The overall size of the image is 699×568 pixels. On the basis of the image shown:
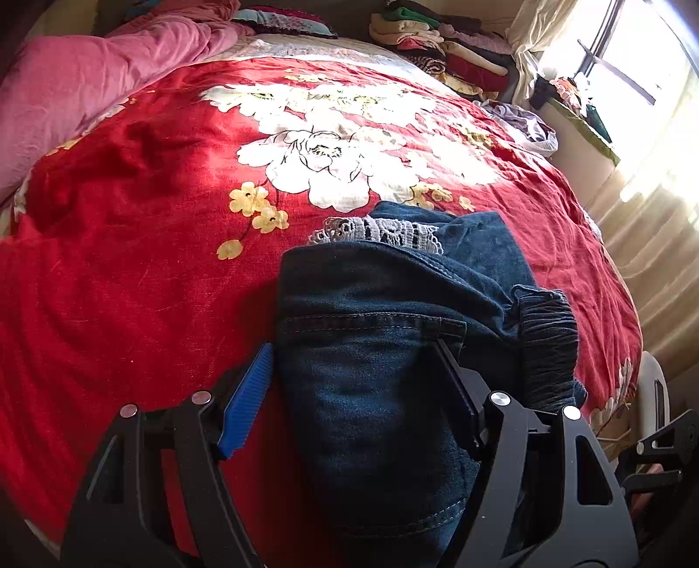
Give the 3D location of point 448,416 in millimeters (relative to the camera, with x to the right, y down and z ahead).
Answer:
(34, 47, 80)

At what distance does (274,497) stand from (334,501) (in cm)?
3.1

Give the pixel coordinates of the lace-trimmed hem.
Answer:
[375, 231]

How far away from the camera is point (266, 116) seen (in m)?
0.230

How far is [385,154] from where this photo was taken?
245mm

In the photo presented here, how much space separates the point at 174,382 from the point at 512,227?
0.311m

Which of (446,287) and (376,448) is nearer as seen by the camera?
(376,448)

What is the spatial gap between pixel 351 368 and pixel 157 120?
269 millimetres

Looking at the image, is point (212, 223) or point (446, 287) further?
point (212, 223)

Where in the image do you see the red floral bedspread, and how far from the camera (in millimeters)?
(130, 262), 124 millimeters

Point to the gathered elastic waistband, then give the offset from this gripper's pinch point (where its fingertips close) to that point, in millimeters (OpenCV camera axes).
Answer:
(548, 344), offset (101, -1, -24)

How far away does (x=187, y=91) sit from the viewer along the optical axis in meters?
0.259

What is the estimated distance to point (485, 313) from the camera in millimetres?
122

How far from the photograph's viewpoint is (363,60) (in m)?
0.649

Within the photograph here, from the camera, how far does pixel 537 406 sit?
9.5cm

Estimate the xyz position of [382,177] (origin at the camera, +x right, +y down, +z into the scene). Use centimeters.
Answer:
(2.9, -8.8, 22.1)

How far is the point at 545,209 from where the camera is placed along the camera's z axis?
291 mm

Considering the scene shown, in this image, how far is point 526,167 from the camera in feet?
1.110

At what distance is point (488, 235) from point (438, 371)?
136 millimetres

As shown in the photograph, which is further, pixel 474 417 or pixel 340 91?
pixel 340 91
